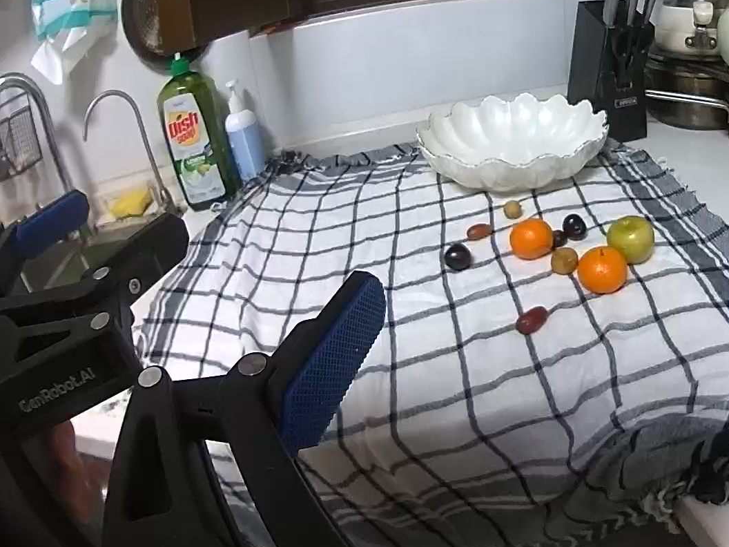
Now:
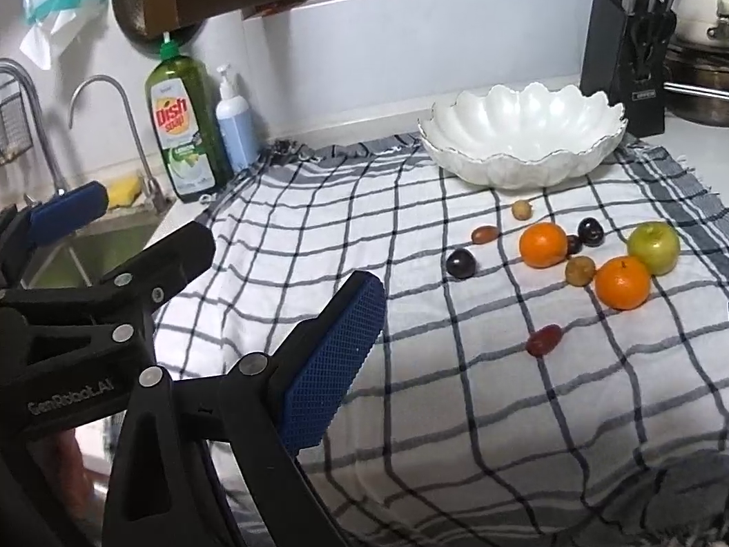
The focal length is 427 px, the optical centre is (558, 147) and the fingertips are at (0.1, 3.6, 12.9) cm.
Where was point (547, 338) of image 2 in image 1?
[534, 318]
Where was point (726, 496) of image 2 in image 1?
[692, 452]
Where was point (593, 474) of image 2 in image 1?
[577, 440]
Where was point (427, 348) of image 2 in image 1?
[428, 330]
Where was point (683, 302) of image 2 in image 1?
[657, 286]
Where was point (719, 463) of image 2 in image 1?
[687, 425]
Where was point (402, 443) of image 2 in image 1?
[407, 411]
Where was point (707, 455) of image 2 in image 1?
[676, 417]
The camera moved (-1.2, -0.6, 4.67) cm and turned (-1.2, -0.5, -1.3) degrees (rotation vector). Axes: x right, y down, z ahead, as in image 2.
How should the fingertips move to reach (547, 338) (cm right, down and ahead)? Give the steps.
Same point in image 1: (534, 318)
Lens distortion: too large to triangulate
Depth by eye ≈ 29.7 cm
Right of the camera ≈ -0.8 cm
Down from the camera ≈ 14.3 cm
Offset = (right, down, depth) - fingertips = (-0.8, 14.3, 29.7) - (0.1, 3.6, 12.9) = (-0.9, 10.7, 16.8) cm
Would the fingertips close on that exact spot? no
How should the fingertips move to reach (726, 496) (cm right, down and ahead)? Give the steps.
Same point in image 1: (692, 452)
Lens distortion: too large to triangulate
Depth by eye ≈ 16.8 cm
Right of the camera ≈ 9.6 cm
Down from the camera ≈ 20.0 cm
Offset = (right, down, depth) - fingertips = (9.6, 20.0, 16.8) - (0.1, 3.6, 12.9) = (9.5, 16.4, 3.9) cm
Would the fingertips close on that exact spot? no
